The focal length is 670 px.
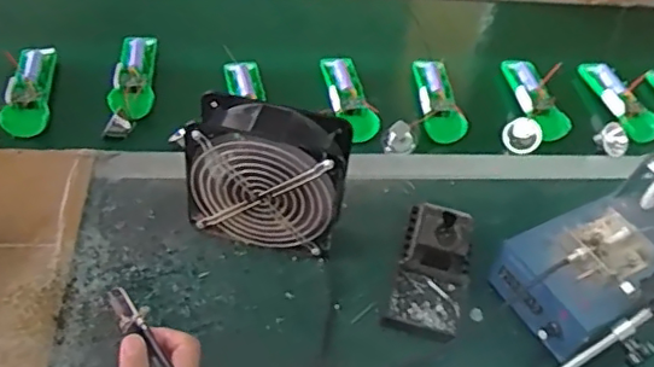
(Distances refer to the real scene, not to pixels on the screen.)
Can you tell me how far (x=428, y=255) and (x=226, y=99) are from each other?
241mm

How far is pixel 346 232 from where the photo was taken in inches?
26.85

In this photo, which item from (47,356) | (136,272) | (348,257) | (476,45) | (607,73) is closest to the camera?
(47,356)

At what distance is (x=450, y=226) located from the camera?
0.632m

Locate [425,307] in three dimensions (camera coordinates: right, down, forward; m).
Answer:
(0.092, 0.115, 0.626)

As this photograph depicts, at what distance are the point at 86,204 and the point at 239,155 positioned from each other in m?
0.166

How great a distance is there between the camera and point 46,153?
0.652 m

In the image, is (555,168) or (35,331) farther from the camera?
(555,168)

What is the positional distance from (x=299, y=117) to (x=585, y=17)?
0.682m

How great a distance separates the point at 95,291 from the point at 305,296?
0.603ft

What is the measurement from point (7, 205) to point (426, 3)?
0.731 meters

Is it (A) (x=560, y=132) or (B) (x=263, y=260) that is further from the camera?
(A) (x=560, y=132)

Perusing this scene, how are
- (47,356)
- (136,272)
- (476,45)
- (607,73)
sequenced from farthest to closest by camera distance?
(476,45)
(607,73)
(136,272)
(47,356)

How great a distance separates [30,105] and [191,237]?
216 mm

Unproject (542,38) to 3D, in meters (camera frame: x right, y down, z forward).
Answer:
(0.353, -0.238, 1.101)

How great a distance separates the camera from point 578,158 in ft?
2.649

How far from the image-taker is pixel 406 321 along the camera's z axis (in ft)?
2.015

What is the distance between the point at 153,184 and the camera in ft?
2.202

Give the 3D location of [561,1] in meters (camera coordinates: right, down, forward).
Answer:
(0.375, -0.290, 1.075)

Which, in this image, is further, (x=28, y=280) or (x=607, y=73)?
(x=607, y=73)

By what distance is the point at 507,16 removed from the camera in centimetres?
110.5

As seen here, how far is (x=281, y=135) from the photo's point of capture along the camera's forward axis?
571 mm

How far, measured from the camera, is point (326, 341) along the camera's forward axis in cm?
59.0
